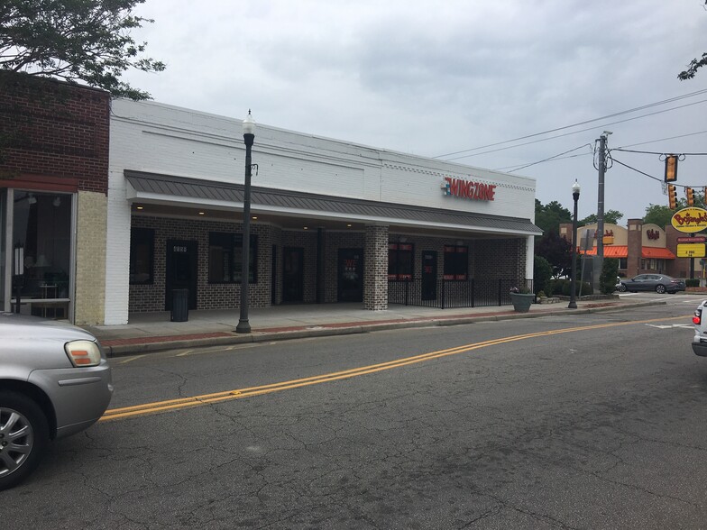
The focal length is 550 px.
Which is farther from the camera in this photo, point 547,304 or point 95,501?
point 547,304

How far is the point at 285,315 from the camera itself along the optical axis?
16.8m

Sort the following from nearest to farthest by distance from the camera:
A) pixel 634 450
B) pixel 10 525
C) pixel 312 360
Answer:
pixel 10 525 → pixel 634 450 → pixel 312 360

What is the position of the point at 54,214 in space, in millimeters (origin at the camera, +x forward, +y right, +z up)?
(13336, -7271, 1239)

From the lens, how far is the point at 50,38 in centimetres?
981

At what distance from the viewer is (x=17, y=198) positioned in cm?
1276

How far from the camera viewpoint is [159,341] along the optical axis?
11484 millimetres

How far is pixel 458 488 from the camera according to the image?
171 inches

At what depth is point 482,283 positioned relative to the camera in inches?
1016

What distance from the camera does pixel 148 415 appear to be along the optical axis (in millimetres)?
6164

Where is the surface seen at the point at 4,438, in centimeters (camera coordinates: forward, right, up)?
(412, -263, -130)

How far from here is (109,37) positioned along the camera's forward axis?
10633mm

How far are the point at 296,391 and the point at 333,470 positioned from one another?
9.08 ft

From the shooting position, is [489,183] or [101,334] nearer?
[101,334]

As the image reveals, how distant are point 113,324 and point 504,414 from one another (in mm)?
10791

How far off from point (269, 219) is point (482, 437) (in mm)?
14130

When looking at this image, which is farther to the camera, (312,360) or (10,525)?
(312,360)

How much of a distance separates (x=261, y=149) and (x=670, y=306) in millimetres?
20806

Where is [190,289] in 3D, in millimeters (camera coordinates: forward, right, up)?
(17938, -5325, -811)

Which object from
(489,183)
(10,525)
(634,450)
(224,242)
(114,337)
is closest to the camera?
(10,525)

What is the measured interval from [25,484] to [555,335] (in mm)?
11865

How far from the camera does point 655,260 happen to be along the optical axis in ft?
194

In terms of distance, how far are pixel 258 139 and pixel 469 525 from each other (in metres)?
14.4
